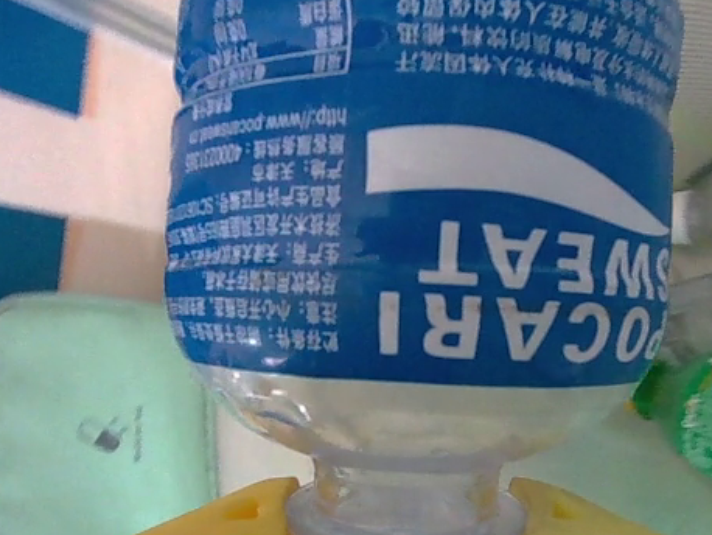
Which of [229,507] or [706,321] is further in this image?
[706,321]

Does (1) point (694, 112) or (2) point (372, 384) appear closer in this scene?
(2) point (372, 384)

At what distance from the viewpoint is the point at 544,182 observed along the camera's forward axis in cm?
6.7

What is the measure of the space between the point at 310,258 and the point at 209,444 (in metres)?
0.624

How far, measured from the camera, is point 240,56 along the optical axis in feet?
0.246

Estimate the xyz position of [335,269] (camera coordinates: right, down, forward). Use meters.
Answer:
(-0.002, 0.000, 0.066)

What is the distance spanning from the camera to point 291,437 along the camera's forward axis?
0.242ft

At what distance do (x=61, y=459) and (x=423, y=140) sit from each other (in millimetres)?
568

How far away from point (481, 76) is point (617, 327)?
34 mm

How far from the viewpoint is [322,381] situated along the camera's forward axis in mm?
67

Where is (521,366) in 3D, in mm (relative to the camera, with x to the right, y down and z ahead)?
(18, 11, 66)

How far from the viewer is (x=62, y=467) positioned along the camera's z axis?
1.758 feet

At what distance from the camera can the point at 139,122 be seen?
2.428ft

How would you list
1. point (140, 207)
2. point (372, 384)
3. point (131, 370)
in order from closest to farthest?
point (372, 384) → point (131, 370) → point (140, 207)

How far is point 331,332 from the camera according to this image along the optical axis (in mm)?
66

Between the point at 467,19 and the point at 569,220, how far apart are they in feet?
0.081

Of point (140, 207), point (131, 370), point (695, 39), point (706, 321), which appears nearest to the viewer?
point (695, 39)

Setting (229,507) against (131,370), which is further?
(131,370)

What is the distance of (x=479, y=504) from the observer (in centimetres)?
7.2

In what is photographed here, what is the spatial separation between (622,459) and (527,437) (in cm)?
29.9

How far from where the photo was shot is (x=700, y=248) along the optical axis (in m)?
0.342

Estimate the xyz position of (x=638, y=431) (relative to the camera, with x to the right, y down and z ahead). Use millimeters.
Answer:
(155, 90, 321)
